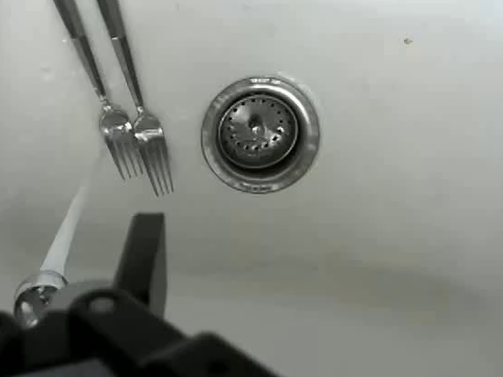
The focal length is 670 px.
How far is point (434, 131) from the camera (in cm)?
64.4
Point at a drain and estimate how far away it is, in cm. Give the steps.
Location: (258, 133)
Opposite edges: (201, 134), (319, 134)
Size in pixels = 319 − 201 = 118 px
Real size ≈ 11.4 cm
Distance from the camera = focal length × real size / size in pixels = 670 × 11.4 / 118 = 64.7 cm
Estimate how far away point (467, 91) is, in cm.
63.5
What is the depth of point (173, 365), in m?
0.092
